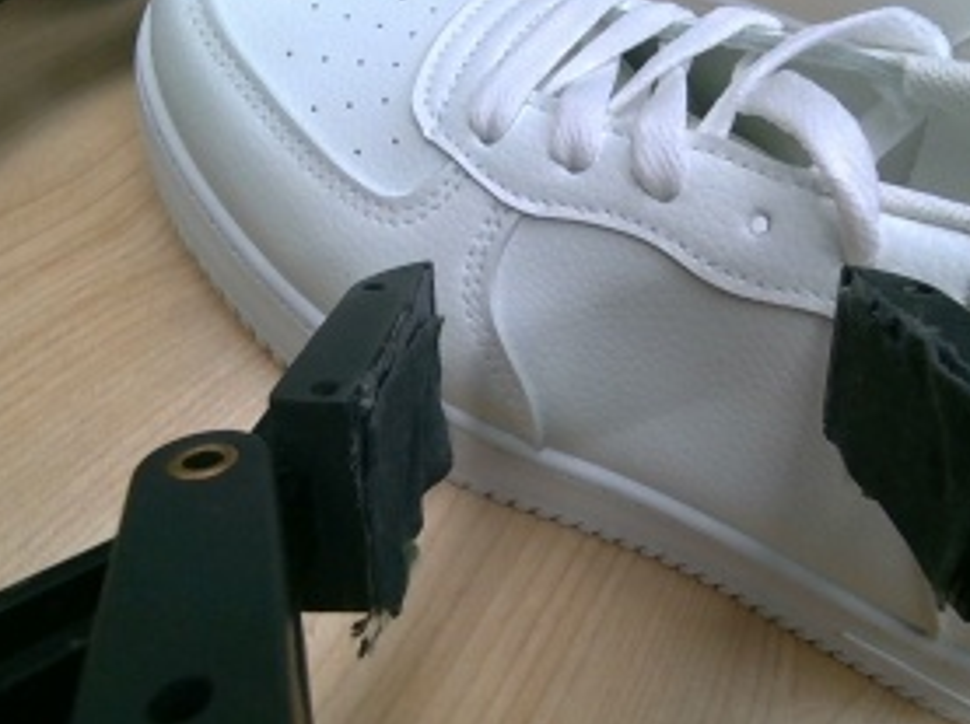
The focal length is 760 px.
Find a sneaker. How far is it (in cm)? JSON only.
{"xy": [428, 103], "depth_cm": 13.7}
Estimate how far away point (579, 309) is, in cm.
13.2
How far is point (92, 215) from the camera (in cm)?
17.7
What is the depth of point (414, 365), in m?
0.087
